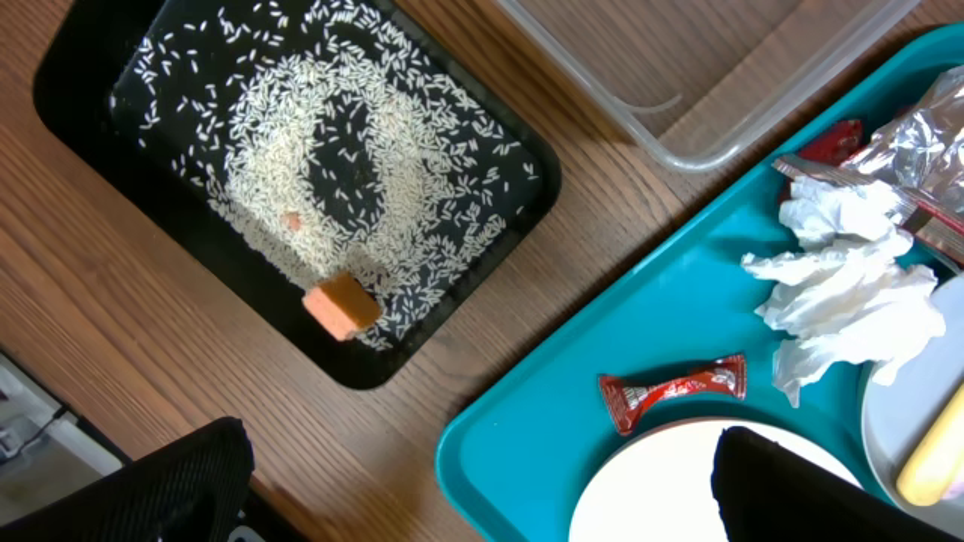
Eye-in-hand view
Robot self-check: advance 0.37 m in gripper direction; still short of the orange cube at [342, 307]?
no
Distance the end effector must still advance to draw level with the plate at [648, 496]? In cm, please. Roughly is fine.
About 16 cm.
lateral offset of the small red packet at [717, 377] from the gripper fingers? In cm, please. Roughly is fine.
Just about 14 cm right.
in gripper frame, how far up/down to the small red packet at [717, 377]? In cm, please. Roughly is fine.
Shift 12 cm down.
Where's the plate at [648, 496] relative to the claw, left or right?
Looks like right.
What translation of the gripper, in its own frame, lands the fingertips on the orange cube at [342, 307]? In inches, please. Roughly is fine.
It's 3 in left, 3 in down and 7 in forward.
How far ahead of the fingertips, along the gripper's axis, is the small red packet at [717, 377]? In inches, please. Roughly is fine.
Still 7 in.
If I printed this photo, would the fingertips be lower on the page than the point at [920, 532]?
No.
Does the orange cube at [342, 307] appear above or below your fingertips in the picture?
The orange cube at [342, 307] appears above the fingertips in the picture.
